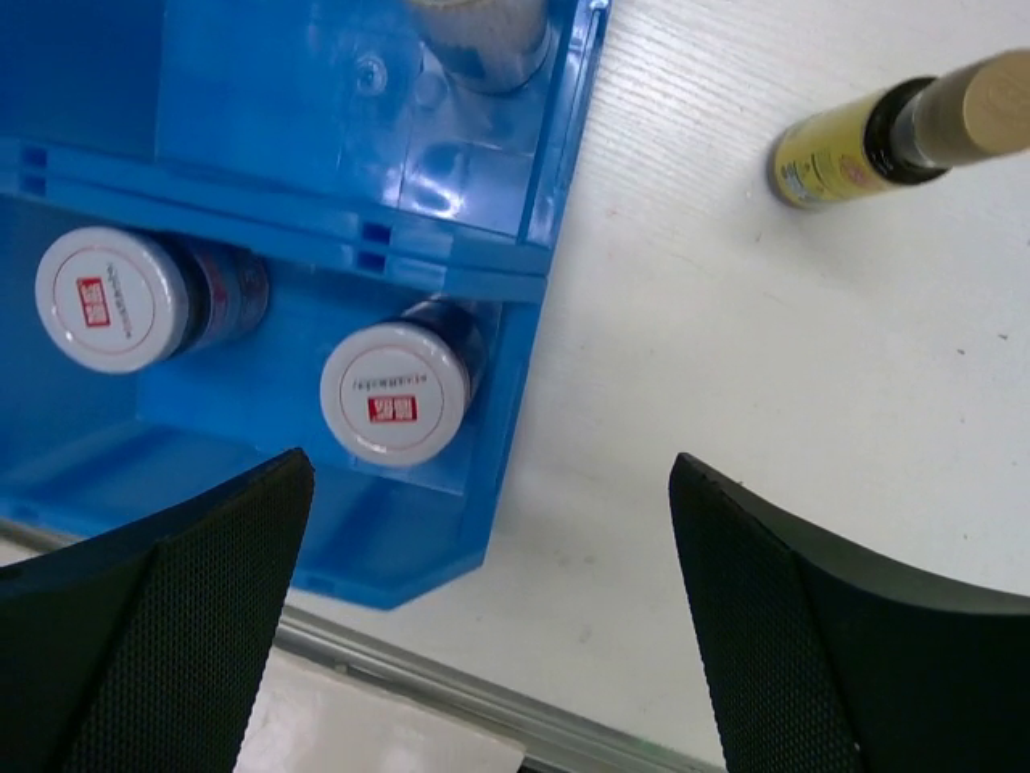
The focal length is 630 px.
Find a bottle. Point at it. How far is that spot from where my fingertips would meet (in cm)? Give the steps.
Where the fingertips would meet: pixel (488, 466), depth ≈ 14.9 cm
Bottle: pixel (126, 301), depth ≈ 26.1 cm
Forward = object depth - fingertip depth = 26.1 - 14.9 = 11.2 cm
Right of the fingertips ≈ -15.6 cm
Down from the fingertips ≈ -5.6 cm
Total distance = √(forward² + right² + down²) = √(11.2² + (-15.6)² + (-5.6)²) = 20.0 cm
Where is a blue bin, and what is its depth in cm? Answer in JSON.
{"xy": [287, 129], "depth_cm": 33.1}
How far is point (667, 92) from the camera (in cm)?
31.6
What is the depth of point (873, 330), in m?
0.337
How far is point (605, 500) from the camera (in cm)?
37.2
